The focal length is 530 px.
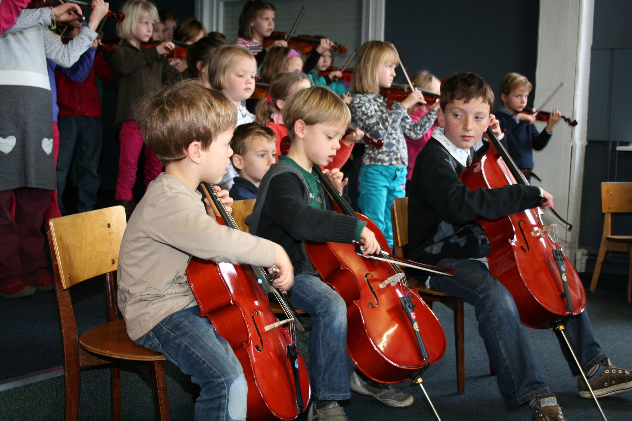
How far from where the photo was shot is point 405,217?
2.18 m

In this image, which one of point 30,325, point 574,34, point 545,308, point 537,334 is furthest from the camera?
point 574,34

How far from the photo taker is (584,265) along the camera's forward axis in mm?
3963

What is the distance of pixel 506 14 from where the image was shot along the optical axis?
169 inches

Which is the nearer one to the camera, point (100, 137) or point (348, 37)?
point (100, 137)

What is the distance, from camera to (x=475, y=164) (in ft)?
6.28

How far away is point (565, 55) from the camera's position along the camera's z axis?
3.87 m

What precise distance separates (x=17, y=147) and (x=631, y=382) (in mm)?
2591

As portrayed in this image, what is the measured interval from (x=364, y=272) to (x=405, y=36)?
3.72 m

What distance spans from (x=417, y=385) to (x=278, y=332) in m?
0.98

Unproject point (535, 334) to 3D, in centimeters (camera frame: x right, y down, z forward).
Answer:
(110, 62, 264)

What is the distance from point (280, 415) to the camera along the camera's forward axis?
4.17ft

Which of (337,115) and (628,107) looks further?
(628,107)

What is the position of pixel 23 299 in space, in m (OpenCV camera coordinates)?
(-1.30, 0.40, 2.35)

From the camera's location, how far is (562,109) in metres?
3.90

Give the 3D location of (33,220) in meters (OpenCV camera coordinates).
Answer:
(-1.32, 0.05, 2.47)

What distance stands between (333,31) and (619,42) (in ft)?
8.22

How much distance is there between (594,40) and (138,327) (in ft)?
13.0

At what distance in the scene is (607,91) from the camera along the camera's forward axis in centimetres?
396

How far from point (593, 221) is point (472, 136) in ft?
8.24

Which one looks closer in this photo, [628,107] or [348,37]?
[628,107]

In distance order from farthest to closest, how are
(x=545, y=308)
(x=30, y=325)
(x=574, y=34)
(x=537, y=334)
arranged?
(x=574, y=34), (x=537, y=334), (x=30, y=325), (x=545, y=308)

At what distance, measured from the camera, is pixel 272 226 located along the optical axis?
5.79 feet
